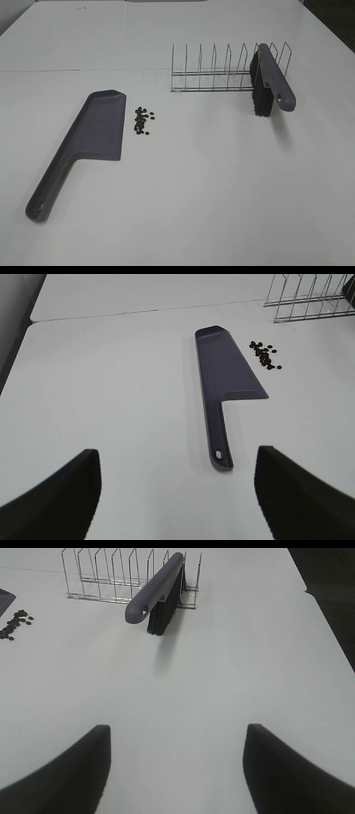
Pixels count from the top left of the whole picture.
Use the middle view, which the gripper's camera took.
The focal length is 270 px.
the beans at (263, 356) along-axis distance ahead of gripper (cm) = 39.2
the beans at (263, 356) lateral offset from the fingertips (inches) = 6.5 to the right
